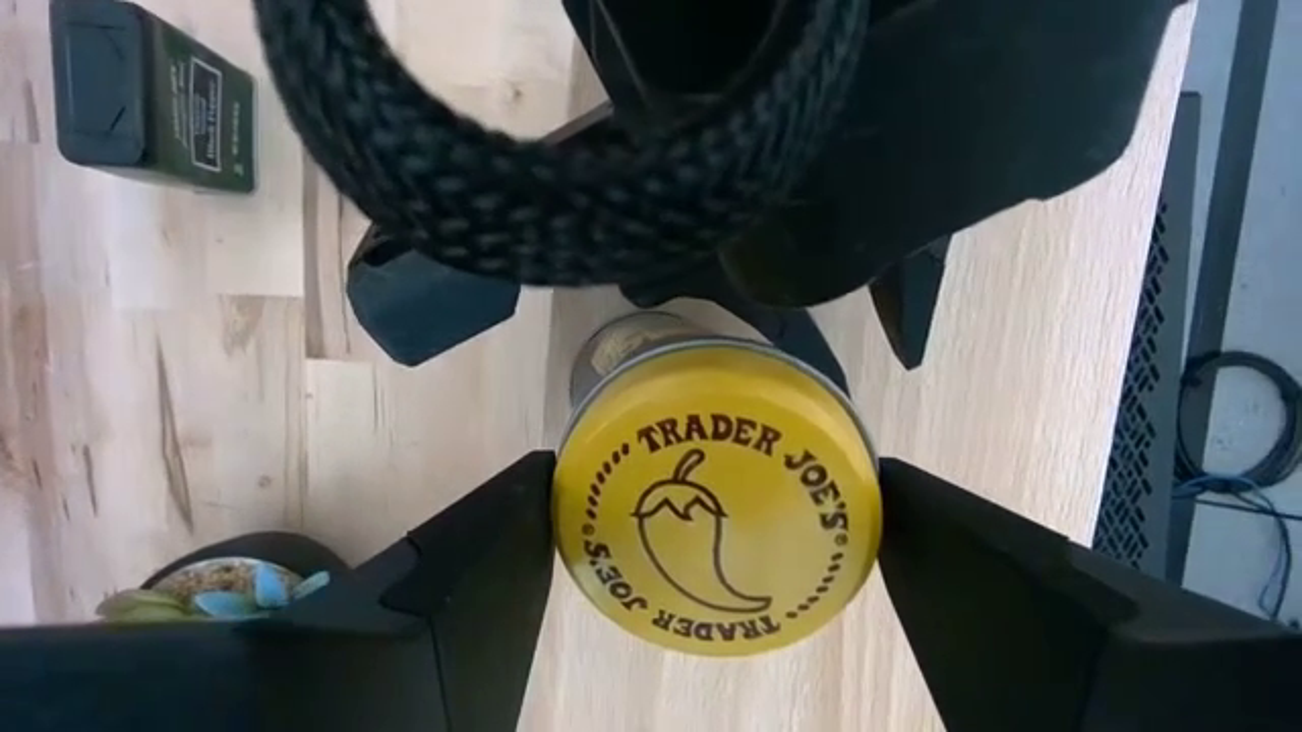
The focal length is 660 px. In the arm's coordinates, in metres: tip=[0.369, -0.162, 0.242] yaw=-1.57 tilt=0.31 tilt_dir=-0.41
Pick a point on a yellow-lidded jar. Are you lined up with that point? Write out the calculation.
Yellow-lidded jar: at (717, 511)
Spot straight below the gripper: (719, 482)
Gap right in the image ≈ -0.004 m
Gap up in the image ≈ 0.000 m
Image right, in the arm's axes = (cos(yaw), sin(yaw)) = (cos(-1.57), sin(-1.57)) = (0.001, -1.000)
Image up, in the arm's axes = (-sin(yaw), cos(yaw)) = (1.000, 0.001)
Move = gap right · image right + gap up · image up = -0.004 · (0.001, -1.000) + 0.000 · (1.000, 0.001) = (0.000, 0.004) m
Goal = tip + move = (0.369, -0.162) + (0.000, 0.004) = (0.369, -0.158) m
Distance to move = √(0.000² + 0.004²) = 0.004 m
Lined up (within 0.02 m)? 0.004 < 0.02, so yes
